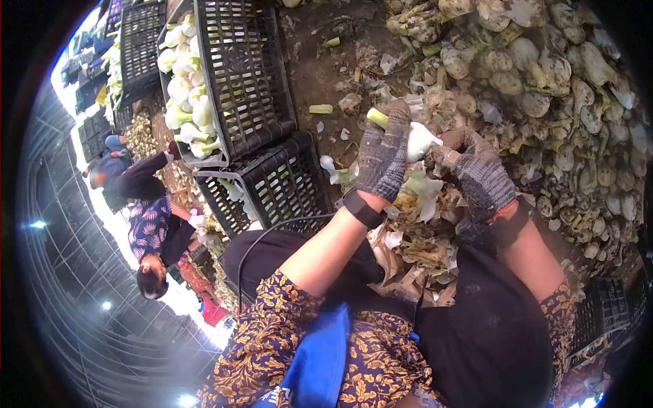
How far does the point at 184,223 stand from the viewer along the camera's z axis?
1.07m

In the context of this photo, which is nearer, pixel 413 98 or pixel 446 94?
pixel 446 94

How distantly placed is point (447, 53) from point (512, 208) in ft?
0.78

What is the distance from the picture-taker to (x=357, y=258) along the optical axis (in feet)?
1.55

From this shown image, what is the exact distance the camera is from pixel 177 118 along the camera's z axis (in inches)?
13.77

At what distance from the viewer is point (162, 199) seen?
872 mm

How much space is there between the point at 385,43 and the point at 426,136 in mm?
243

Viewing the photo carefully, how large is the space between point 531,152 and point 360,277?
455 millimetres

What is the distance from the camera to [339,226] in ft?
0.82

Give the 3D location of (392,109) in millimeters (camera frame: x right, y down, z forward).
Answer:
(61, -120, 222)

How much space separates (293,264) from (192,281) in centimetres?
278.6

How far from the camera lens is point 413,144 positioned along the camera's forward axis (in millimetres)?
236

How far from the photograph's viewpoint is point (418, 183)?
0.35 metres

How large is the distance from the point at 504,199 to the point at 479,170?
43mm

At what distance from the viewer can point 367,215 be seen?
0.835 ft

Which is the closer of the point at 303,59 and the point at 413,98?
the point at 413,98

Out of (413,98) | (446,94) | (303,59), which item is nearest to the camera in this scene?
(446,94)

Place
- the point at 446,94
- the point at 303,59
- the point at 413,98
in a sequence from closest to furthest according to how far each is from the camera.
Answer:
the point at 446,94
the point at 413,98
the point at 303,59

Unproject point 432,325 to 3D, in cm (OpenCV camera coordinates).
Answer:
(13.0, 16.4, 24.6)

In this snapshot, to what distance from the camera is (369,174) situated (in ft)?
0.79

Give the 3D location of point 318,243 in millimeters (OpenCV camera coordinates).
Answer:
(-28, 40, 253)

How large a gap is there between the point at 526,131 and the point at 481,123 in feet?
0.29

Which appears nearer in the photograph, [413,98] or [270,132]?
[413,98]
